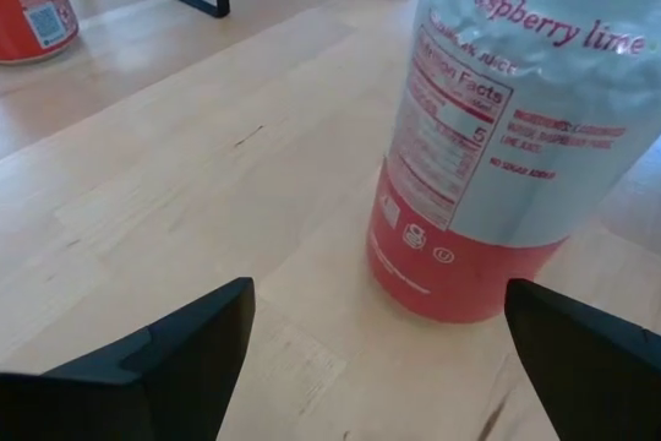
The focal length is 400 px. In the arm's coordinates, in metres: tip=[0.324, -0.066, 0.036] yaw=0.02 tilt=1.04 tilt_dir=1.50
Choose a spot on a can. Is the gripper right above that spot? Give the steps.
Can: at (1, 31)
Spot straight below the gripper: (352, 356)
Offset right in the image ≈ -0.187 m
Offset up in the image ≈ 0.156 m
Image right, in the arm's axes = (cos(yaw), sin(yaw)) = (cos(0.02), sin(0.02)) = (1.000, 0.020)
Image up, in the arm's axes = (-sin(yaw), cos(yaw)) = (-0.020, 1.000)
Move = offset right × image right + offset up × image up = -0.187 × (1.000, 0.020) + 0.156 × (-0.020, 1.000) = (-0.190, 0.152) m
New position = tip + move = (0.324, -0.066) + (-0.190, 0.152) = (0.134, 0.086) m
Length of the move = √((-0.190)² + 0.152²) = 0.243 m
Lined up (within 0.02 m)? 0.243 ≥ 0.02, so no
